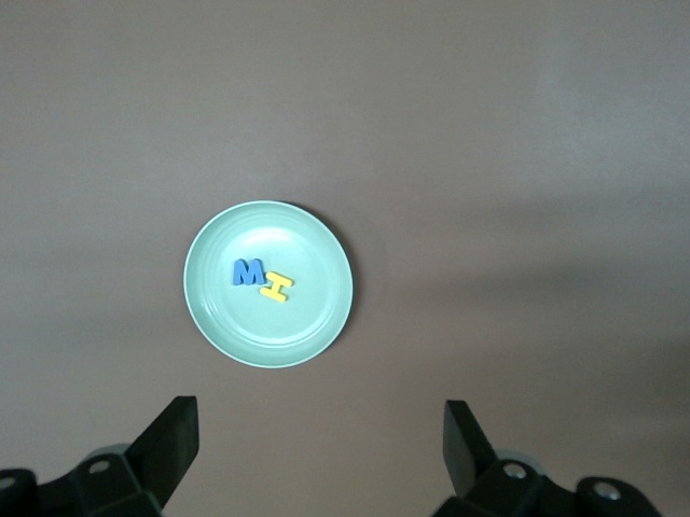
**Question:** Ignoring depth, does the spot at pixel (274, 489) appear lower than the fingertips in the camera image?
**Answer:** Yes.

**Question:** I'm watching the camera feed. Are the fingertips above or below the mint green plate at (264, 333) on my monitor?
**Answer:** The fingertips appear below the mint green plate at (264, 333) in the photo.

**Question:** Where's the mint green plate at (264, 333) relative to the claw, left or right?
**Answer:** I'd say left.

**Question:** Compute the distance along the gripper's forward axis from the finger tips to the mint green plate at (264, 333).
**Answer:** The mint green plate at (264, 333) is 0.348 meters ahead.

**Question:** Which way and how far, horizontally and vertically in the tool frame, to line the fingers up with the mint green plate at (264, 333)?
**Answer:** To line the gripper up with the mint green plate at (264, 333) in its own frame, it should move 0.094 meters to the left and 0.055 meters down.

